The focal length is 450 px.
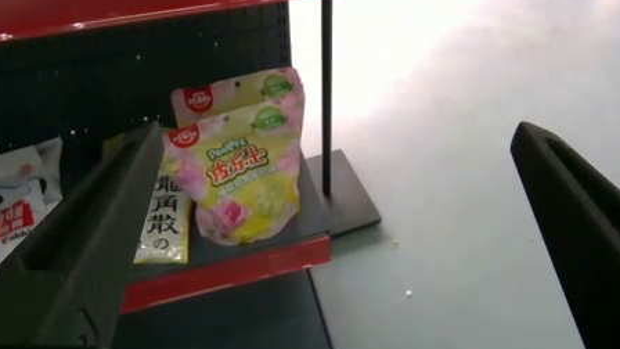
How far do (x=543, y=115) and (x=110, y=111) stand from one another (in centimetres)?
151.1

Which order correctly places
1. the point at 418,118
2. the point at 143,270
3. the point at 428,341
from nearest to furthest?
the point at 143,270 < the point at 428,341 < the point at 418,118

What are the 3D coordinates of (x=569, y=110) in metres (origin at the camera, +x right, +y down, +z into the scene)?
(0.968, -0.242, 1.716)

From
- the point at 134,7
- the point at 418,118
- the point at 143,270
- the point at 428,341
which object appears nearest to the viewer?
the point at 134,7

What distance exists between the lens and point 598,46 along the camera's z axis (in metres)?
1.957

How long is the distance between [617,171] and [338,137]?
0.935 meters

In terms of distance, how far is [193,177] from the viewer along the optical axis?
0.572 m

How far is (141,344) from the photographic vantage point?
1013 mm

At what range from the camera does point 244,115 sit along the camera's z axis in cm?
54.9

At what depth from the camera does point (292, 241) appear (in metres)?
0.681

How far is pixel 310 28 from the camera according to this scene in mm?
1992

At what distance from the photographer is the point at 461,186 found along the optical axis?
1.471 metres

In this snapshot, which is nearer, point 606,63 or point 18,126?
point 18,126

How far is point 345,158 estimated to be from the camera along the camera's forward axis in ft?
4.815

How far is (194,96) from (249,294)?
627mm

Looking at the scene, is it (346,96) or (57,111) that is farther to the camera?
(346,96)

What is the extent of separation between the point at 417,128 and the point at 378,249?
0.519 meters

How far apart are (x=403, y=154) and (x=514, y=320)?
598mm

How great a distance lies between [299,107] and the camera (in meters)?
0.587

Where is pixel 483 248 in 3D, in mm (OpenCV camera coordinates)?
(498, 211, 1335)

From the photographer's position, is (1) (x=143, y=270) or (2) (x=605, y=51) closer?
(1) (x=143, y=270)

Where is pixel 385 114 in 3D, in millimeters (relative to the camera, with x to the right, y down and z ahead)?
(274, -221, 1669)

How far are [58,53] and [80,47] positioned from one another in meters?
0.035
